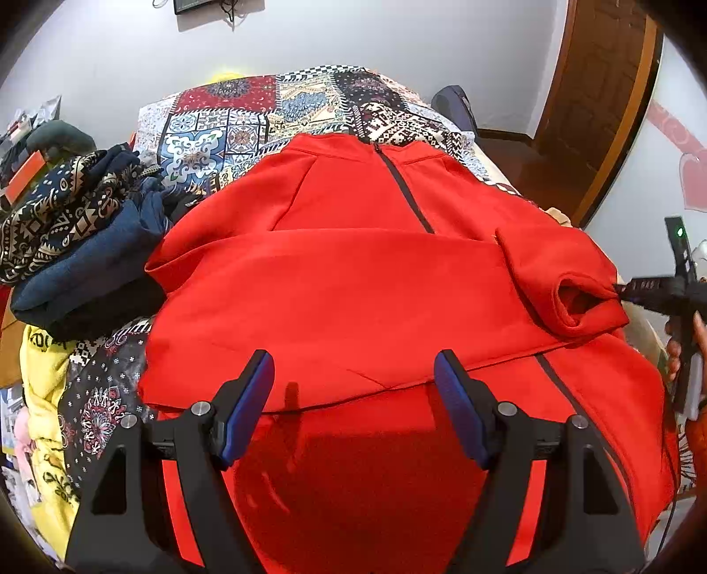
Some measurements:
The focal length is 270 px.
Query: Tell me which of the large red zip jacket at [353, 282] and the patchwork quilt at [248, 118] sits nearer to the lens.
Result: the large red zip jacket
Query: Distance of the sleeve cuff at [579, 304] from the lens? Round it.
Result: 16 centimeters
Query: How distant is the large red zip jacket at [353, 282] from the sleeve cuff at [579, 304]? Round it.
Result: 19 centimeters
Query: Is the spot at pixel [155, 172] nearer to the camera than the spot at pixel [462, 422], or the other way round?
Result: the spot at pixel [462, 422]
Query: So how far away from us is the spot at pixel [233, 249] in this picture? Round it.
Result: 24 centimeters
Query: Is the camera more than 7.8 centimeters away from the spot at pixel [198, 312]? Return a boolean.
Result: true
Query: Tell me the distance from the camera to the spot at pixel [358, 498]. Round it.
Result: 11 centimeters
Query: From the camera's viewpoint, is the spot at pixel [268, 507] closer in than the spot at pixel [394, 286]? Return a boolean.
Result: true
